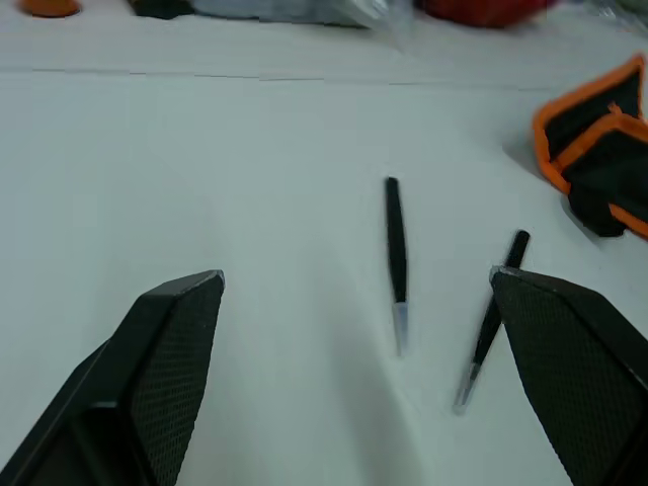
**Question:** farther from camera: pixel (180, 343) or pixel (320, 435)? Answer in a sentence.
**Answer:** Pixel (320, 435) is the more distant one.

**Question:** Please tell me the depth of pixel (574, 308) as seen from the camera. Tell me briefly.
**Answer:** Roughly 71 mm.

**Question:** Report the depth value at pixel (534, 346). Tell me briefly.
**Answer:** About 82 mm from the camera.

